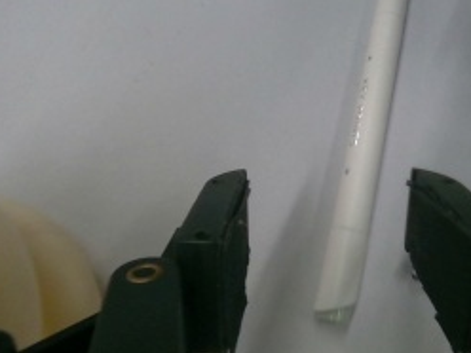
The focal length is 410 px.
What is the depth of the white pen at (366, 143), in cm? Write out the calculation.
True size ≈ 1.3 cm
Endpoints: (348, 140), (384, 147)
Size in the image = sqrt((384 - 348)^2 + (147 - 140)^2) = 37 px
Depth = focal length * true size / size in the image = 410 * 1.3 / 37 = 14.4 cm
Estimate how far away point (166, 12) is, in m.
0.183
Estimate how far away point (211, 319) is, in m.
0.073
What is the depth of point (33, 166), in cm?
15.8
